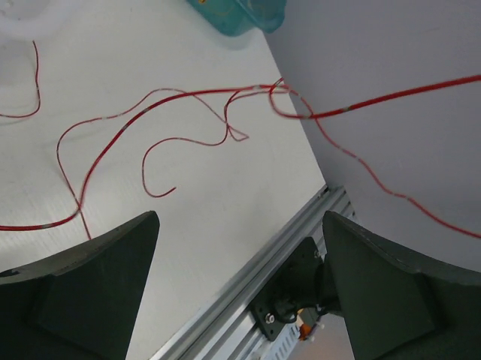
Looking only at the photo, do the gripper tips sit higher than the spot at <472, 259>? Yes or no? Yes.
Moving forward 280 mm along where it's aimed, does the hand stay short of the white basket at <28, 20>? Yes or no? No.
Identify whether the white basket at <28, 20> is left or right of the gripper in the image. Left.
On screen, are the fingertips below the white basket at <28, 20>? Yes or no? Yes.
